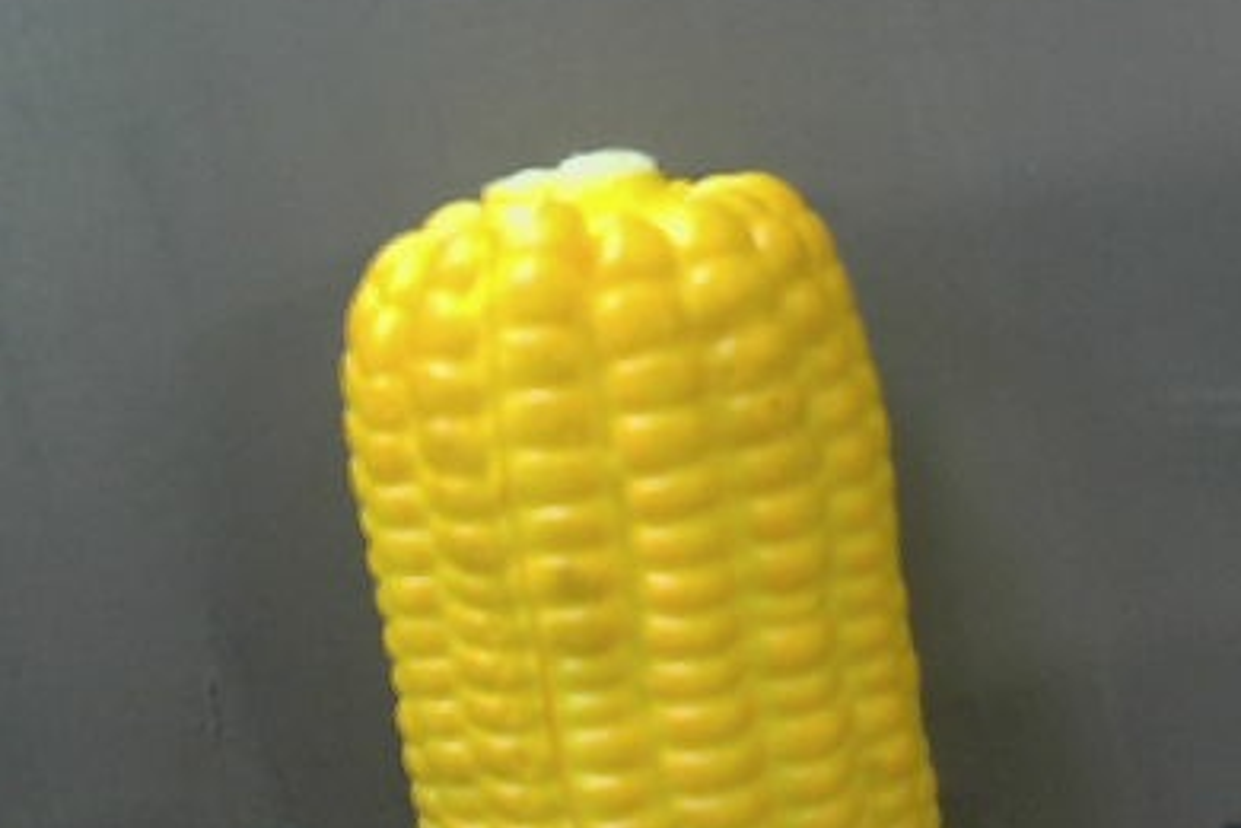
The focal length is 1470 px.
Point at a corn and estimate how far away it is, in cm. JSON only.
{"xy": [615, 421], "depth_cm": 12.0}
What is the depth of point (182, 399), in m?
0.166
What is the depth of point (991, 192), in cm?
16.3
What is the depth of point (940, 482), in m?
0.168
